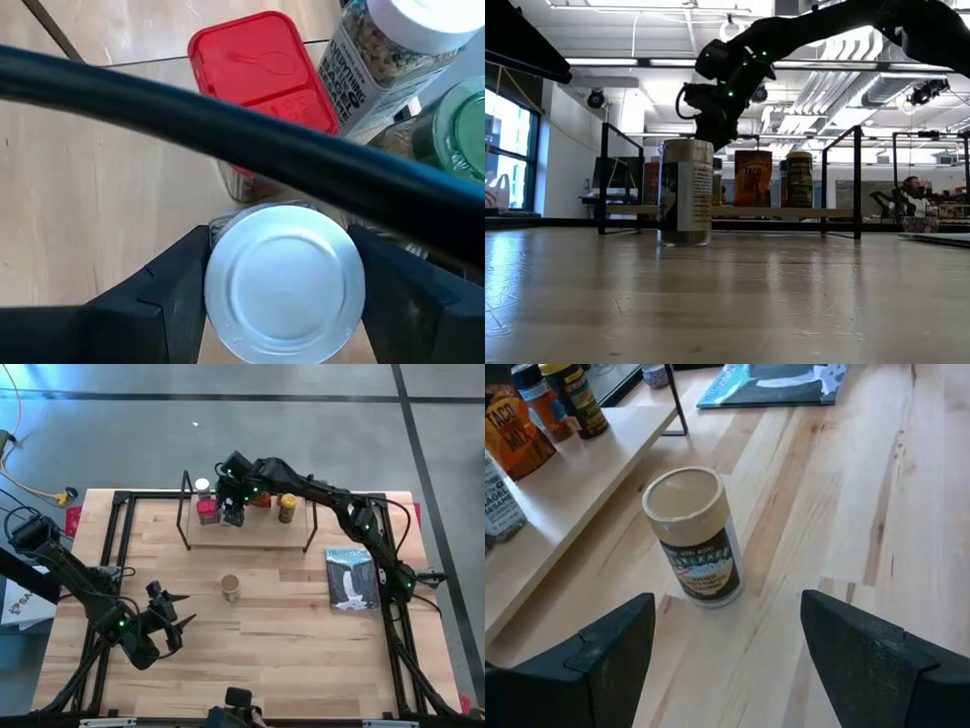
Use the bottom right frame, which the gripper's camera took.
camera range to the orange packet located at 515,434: 42.7 cm.
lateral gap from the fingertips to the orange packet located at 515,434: Left 24.6 cm.
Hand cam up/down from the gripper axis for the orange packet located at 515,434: Up.
